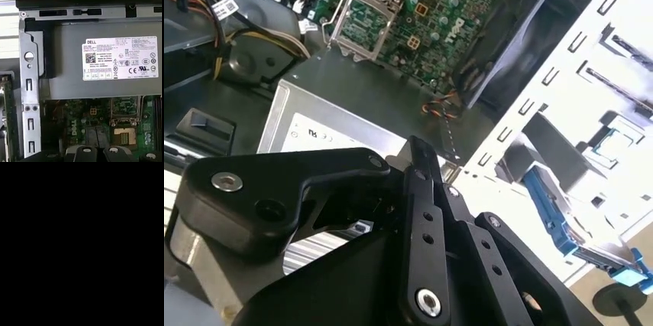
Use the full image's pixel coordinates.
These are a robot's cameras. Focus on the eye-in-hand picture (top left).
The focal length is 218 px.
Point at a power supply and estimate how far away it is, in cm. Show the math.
Location: (108, 62)
Opposite edges: (104, 19), (107, 96)
Apparent span = √((107 − 104)² + (96 − 19)²) = 77 px
Real span ≈ 7.9 cm
Distance from the camera = focal length × real span ÷ apparent span = 218 × 7.9 ÷ 77 = 22.4 cm
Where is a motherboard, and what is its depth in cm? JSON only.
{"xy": [85, 123], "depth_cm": 36.6}
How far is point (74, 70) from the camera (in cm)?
22.3
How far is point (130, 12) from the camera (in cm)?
21.4
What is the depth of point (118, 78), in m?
0.224
